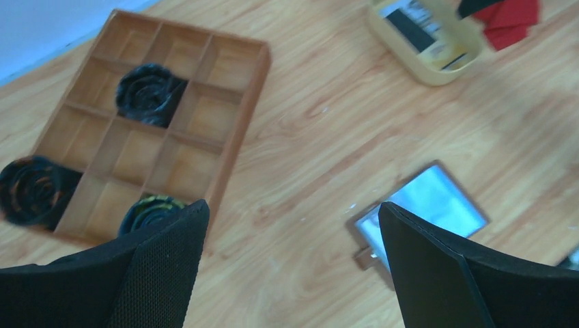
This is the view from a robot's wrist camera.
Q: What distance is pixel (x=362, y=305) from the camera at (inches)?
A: approx. 14.5 in
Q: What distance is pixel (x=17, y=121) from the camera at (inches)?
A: approx. 18.1 in
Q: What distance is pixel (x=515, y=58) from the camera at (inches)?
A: approx. 18.3 in
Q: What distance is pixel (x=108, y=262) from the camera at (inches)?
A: approx. 2.8 in
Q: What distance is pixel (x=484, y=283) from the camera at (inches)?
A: approx. 2.6 in
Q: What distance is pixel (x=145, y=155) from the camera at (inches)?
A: approx. 17.1 in
